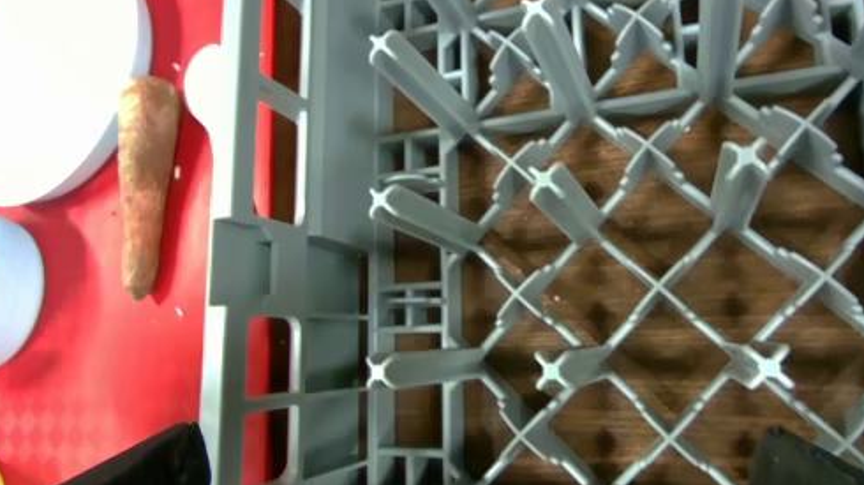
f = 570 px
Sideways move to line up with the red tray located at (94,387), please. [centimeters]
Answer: 22.7 cm to the left.
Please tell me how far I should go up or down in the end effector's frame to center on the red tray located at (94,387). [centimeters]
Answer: 14.3 cm down.
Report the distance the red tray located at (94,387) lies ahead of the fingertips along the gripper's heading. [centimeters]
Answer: 19.3 cm.
